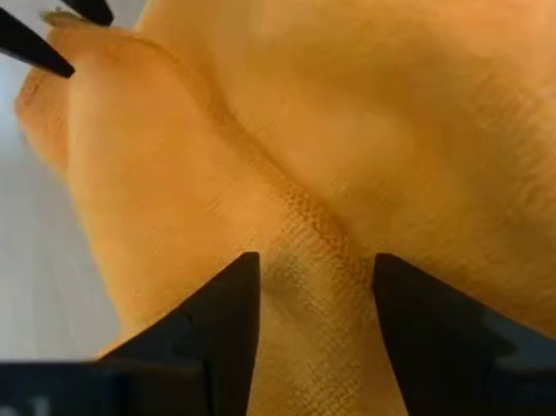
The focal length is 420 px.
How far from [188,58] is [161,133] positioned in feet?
0.09

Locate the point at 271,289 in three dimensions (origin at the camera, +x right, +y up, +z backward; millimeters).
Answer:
(-2, -23, -118)

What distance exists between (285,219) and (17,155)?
0.465ft

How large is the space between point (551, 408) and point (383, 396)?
0.217 feet

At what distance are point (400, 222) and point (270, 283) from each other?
0.04 metres

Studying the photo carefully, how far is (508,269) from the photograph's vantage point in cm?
9.6

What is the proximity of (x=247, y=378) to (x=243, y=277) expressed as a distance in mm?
20

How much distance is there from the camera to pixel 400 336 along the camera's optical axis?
0.09 m

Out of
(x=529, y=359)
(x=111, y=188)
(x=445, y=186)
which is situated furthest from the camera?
(x=111, y=188)

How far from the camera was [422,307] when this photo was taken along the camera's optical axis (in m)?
0.08

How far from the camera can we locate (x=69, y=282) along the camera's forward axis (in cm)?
17.2

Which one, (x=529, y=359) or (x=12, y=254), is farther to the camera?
(x=12, y=254)

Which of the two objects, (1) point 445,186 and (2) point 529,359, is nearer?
(2) point 529,359

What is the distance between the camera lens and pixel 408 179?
106mm

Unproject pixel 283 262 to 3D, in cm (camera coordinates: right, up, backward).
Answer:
(0.2, -1.5, -11.8)

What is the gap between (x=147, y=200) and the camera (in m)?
0.14

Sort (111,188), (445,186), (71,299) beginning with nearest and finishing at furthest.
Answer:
(445,186) < (111,188) < (71,299)

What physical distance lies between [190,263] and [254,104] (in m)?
0.05

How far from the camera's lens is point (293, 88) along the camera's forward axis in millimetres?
122

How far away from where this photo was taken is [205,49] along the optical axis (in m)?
0.14

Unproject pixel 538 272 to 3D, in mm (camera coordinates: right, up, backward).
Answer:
(59, -15, -93)

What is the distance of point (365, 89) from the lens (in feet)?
0.36

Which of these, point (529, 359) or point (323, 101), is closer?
point (529, 359)
